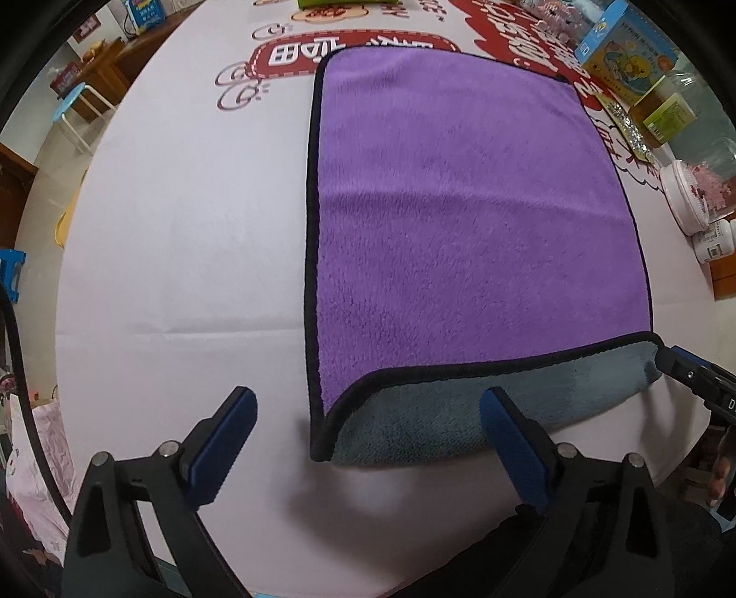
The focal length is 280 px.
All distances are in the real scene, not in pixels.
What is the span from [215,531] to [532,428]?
213mm

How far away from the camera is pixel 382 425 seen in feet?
0.432

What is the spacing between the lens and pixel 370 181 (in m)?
0.160

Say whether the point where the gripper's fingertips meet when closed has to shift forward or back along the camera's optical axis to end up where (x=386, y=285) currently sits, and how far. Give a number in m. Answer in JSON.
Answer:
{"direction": "forward", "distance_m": 0.024}

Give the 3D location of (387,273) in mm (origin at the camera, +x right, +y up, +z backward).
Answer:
(11, 21, -156)

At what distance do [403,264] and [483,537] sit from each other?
0.201 metres

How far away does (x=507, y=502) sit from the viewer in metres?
0.147

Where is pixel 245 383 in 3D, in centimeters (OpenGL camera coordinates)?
(-7.0, -4.2, -15.0)

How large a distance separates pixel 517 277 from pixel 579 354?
71 millimetres

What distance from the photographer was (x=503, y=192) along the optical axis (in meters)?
0.164

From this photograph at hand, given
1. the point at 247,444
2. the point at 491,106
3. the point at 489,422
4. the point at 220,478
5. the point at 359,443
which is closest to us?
the point at 220,478

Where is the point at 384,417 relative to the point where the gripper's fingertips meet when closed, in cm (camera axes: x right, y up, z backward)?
(0.9, -1.7, -0.2)

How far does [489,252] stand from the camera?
15.9cm

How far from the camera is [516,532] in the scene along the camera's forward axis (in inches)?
5.40

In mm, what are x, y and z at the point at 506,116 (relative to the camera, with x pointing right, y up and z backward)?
(117, 164, -174)

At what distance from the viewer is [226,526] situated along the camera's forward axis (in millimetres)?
138

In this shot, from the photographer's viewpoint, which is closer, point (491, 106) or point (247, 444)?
point (247, 444)

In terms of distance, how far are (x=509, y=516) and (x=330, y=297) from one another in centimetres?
19.8

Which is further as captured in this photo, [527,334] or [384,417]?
[527,334]

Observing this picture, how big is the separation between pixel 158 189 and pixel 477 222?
235 mm

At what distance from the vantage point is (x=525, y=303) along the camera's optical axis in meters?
0.157

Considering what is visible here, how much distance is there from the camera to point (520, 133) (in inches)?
6.78

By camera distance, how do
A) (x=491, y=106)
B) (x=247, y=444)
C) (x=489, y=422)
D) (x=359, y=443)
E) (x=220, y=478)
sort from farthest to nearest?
(x=491, y=106) → (x=247, y=444) → (x=359, y=443) → (x=489, y=422) → (x=220, y=478)

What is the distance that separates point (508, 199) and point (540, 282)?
0.060 metres

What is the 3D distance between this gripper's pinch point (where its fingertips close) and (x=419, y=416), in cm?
3.3

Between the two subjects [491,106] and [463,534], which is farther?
[491,106]

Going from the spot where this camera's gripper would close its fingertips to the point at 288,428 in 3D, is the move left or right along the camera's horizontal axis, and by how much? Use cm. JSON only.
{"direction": "left", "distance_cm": 4.5}
